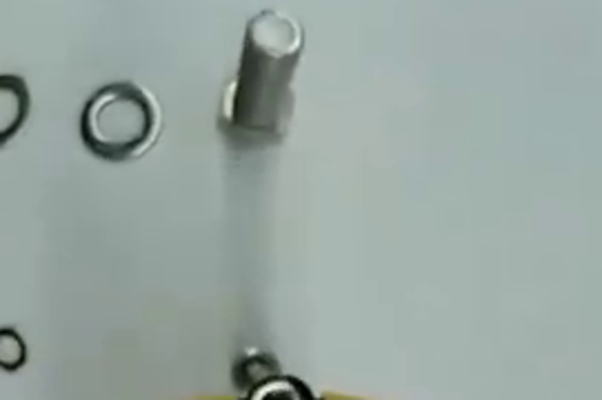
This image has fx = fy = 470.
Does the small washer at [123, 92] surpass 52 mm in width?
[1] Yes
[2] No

2

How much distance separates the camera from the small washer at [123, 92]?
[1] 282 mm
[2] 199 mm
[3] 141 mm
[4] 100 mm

2

